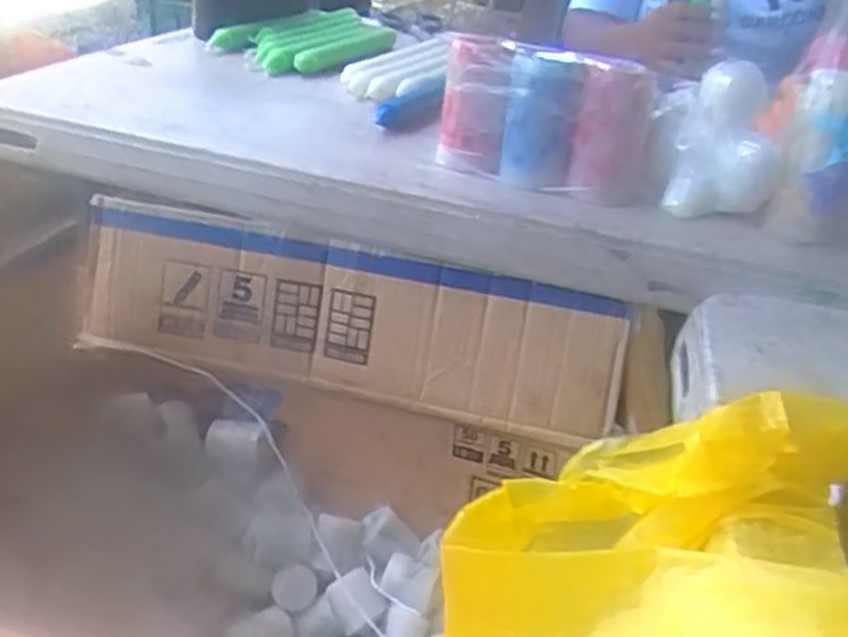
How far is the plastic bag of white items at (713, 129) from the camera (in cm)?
55.3
